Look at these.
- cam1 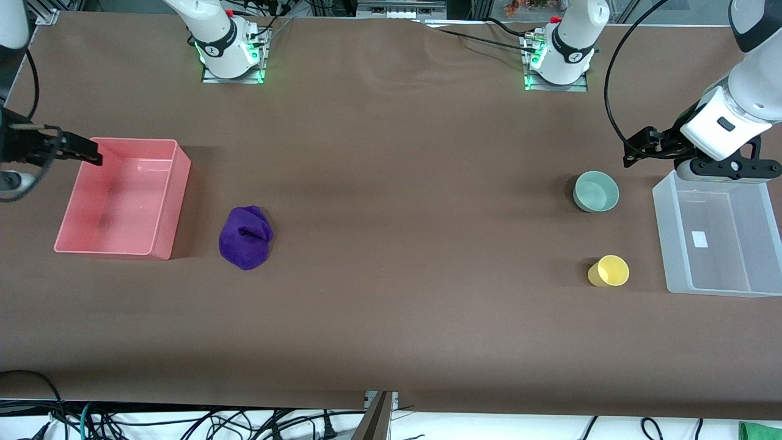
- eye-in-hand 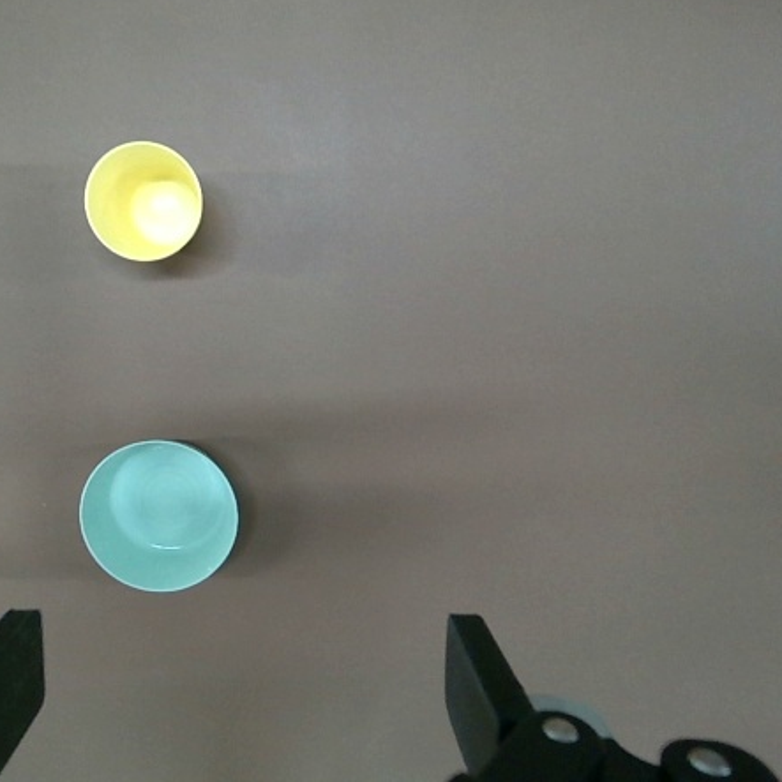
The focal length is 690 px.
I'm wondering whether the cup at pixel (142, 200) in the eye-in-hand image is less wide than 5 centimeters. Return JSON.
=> {"answer": false}
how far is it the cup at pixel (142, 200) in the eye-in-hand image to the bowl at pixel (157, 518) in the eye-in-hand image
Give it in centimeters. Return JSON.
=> {"answer_cm": 24.8}
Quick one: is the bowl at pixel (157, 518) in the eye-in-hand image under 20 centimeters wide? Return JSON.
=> {"answer": true}
